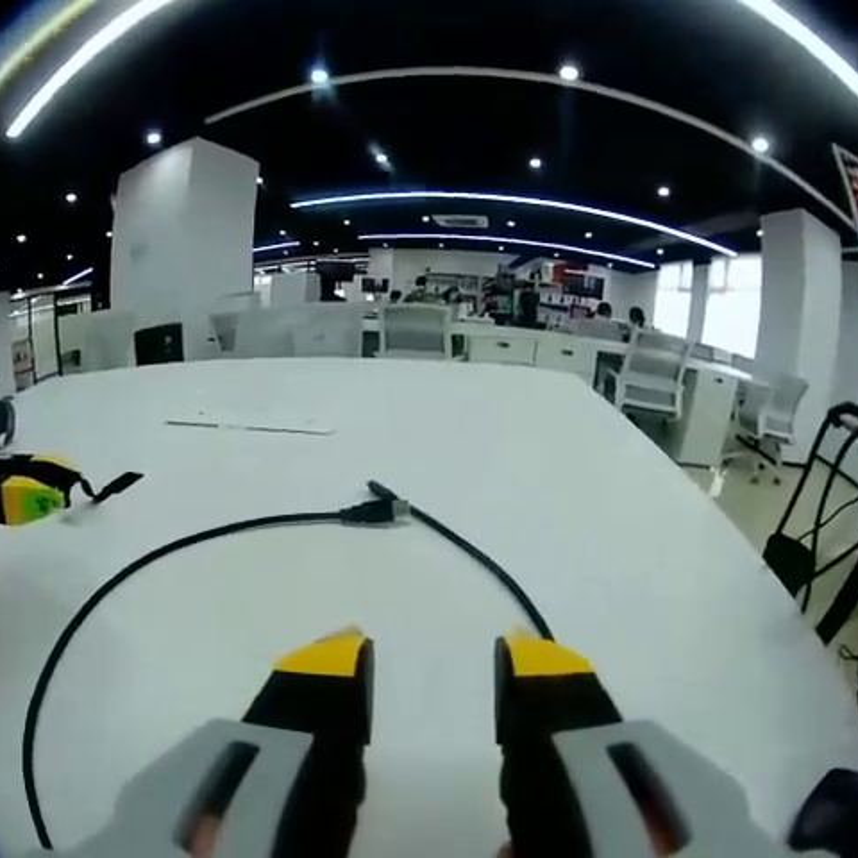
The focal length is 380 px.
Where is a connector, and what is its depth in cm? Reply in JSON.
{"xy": [376, 510], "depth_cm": 28.7}
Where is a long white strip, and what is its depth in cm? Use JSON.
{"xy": [379, 195], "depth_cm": 441.0}
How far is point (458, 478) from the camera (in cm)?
37.3
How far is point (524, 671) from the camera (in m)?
0.076
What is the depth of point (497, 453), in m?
0.438
